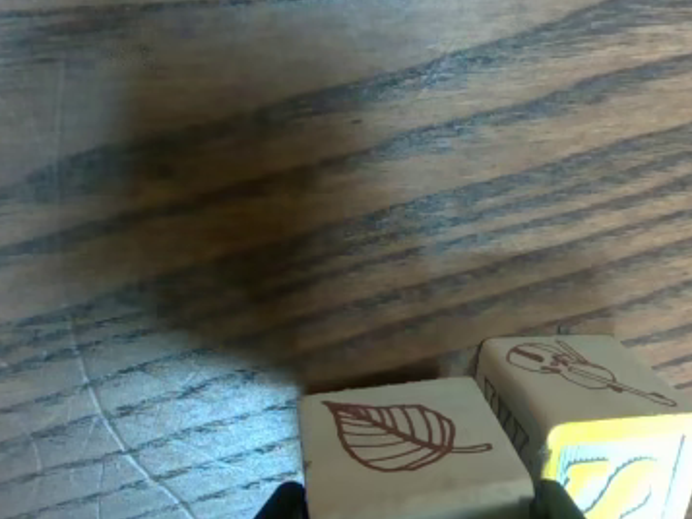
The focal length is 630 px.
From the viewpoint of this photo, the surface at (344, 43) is 3.9 in away.
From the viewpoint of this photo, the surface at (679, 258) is 4.7 in away.
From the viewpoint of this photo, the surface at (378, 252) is 4.4 in away.
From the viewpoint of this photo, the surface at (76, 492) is 4.6 in away.
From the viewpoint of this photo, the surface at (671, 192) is 4.5 in away.
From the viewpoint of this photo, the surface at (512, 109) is 4.2 in away.
